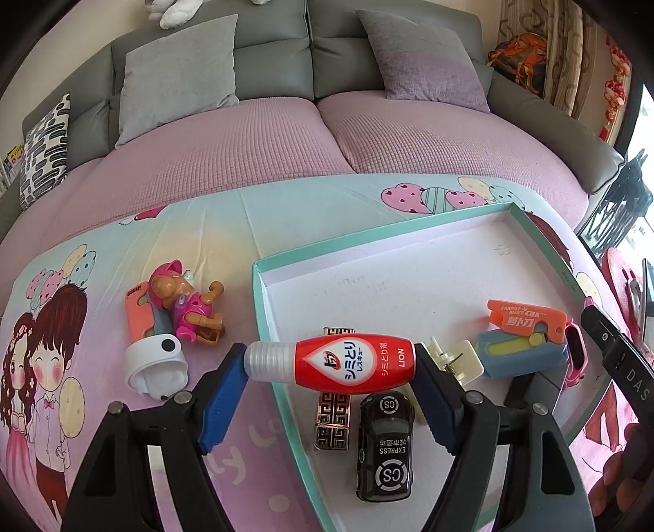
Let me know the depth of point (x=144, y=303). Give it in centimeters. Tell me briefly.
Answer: Relative to the camera, point (x=144, y=303) sits at a depth of 17.3 cm.
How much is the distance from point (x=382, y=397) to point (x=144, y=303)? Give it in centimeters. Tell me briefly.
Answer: The estimated distance from point (x=144, y=303) to point (x=382, y=397) is 19.8 cm.
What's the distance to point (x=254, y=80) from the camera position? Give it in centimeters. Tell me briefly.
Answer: Relative to the camera, point (x=254, y=80) sits at a depth of 55.9 cm.
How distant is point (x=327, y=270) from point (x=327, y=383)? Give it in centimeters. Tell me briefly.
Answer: The vector from point (x=327, y=383) to point (x=327, y=270) has a length of 11.9 cm.
